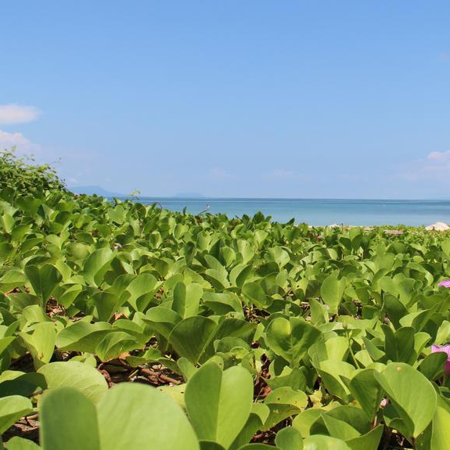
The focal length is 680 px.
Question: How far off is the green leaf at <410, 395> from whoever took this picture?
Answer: about 65.5 cm

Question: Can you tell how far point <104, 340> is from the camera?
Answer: about 67.6 cm

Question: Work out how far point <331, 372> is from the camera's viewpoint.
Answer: about 66.9 cm

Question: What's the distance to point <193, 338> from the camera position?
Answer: about 67.6 cm

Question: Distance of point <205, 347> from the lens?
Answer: about 67.8 cm

